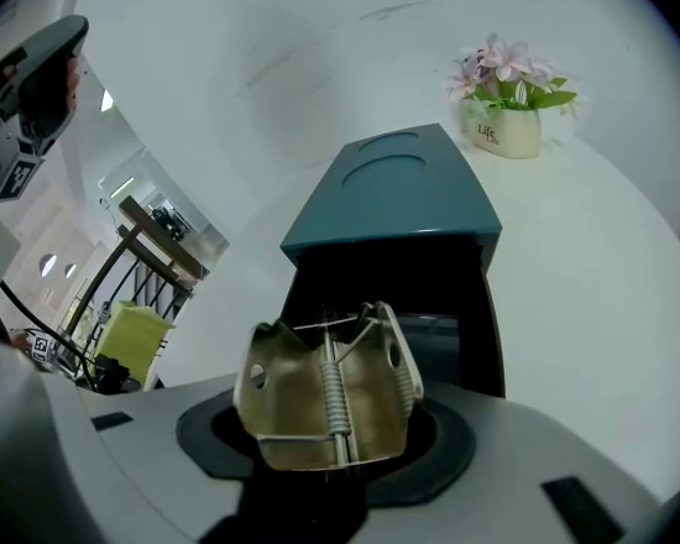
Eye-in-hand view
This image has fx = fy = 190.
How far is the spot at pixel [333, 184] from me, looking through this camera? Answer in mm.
around 182 mm

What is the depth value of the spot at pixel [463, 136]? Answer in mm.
around 307 mm

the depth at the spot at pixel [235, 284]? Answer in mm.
around 277 mm

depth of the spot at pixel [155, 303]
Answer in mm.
around 1738 mm

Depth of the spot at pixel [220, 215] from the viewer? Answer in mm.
around 801 mm

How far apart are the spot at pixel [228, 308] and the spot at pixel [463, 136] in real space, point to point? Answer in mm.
around 549 mm

